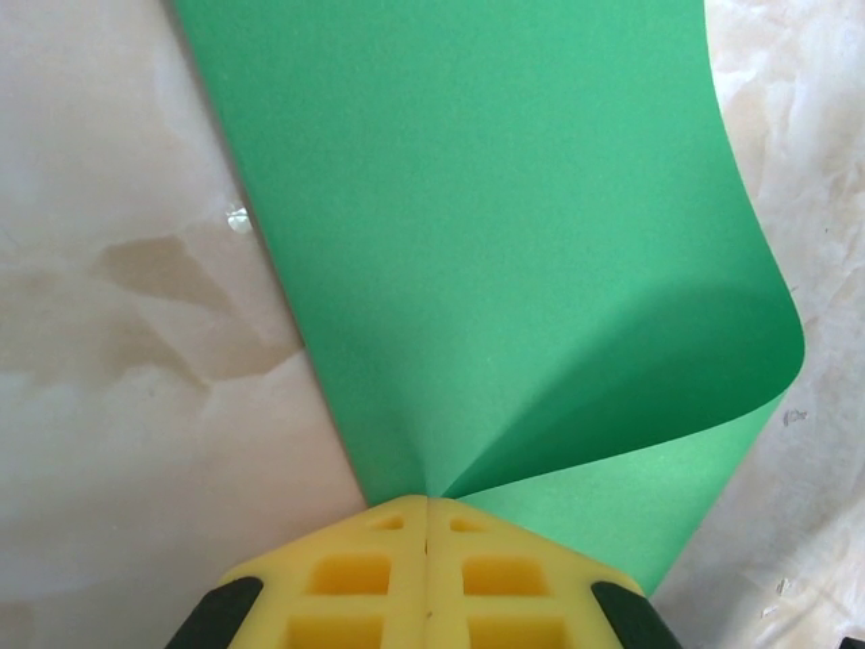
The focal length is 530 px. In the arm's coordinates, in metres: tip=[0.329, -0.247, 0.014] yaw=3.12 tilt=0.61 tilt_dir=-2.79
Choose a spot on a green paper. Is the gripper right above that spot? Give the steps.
Green paper: pixel (545, 311)
Spot straight below the gripper: (421, 517)
Offset right in the image ≈ 0.026 m
Offset up in the image ≈ 0.035 m
Image right, in the arm's axes = (cos(yaw), sin(yaw)) = (cos(3.12), sin(3.12)) = (-1.000, 0.022)
Image up, in the arm's axes = (-sin(yaw), cos(yaw)) = (-0.022, -1.000)
Move = offset right × image right + offset up × image up = 0.026 × (-1.000, 0.022) + 0.035 × (-0.022, -1.000) = (-0.027, -0.034) m
Goal = tip + move = (0.329, -0.247) + (-0.027, -0.034) = (0.302, -0.281) m
Length of the move = √((-0.027)² + (-0.034)²) = 0.043 m
Lined up (within 0.02 m)? 0.043 ≥ 0.02, so no
